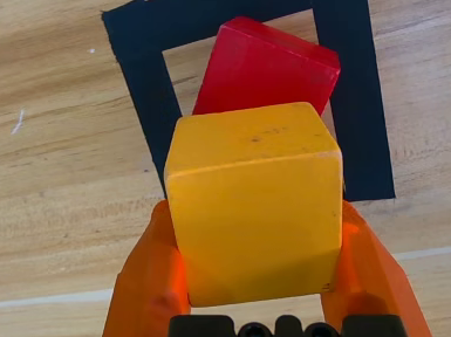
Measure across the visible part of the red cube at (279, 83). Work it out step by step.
Real size ≈ 4.0 cm
Endpoints: (209, 62), (329, 99)
Size in pixels = √((329 - 209)² + (99 - 62)²) = 126 px
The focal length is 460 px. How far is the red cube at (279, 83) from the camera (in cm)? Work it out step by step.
Depth = focal length · real size / size in pixels = 460 · 4.0 / 126 = 14.6 cm
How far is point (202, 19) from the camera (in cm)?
18.0
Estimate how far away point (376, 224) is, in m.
0.202
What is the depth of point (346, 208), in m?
0.137
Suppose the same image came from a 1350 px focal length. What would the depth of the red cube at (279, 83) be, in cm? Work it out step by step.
Depth = focal length · real size / size in pixels = 1350 · 4.0 / 126 = 42.9 cm
